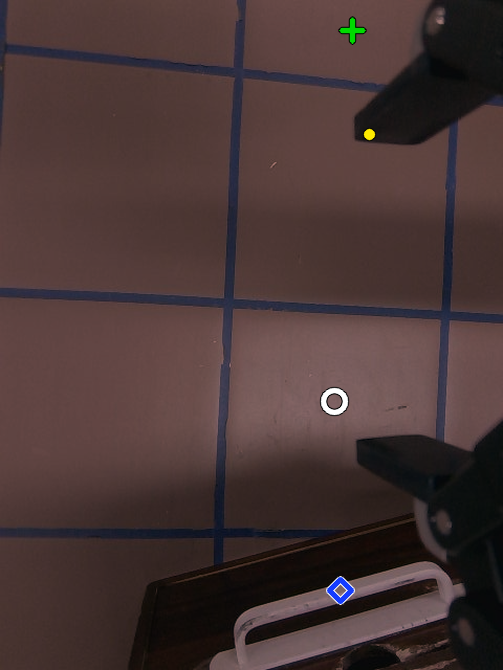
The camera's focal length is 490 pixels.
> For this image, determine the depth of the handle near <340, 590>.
approx. 35.0 centimetres
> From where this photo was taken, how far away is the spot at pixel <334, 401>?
approx. 51.5 centimetres
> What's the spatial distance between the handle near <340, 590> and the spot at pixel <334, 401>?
approx. 20.0 centimetres
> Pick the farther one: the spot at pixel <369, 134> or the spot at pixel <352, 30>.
the spot at pixel <352, 30>
